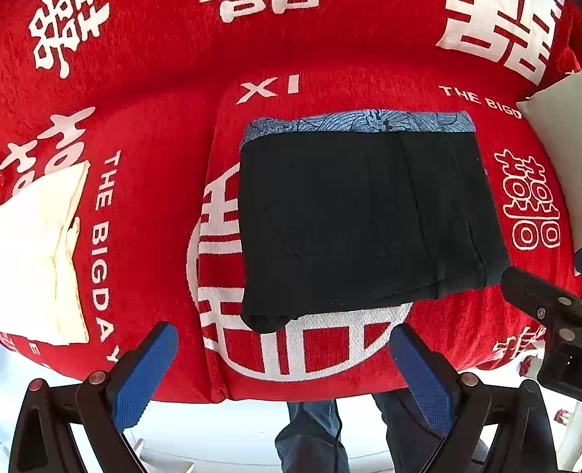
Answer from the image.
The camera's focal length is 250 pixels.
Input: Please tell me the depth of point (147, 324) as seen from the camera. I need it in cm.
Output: 28
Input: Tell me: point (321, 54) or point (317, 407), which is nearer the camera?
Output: point (321, 54)
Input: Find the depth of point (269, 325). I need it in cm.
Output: 22
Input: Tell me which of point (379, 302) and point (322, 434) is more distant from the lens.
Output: point (322, 434)
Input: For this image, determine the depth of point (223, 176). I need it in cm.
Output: 33
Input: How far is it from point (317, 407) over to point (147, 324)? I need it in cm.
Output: 38
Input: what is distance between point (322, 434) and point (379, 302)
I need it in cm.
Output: 33
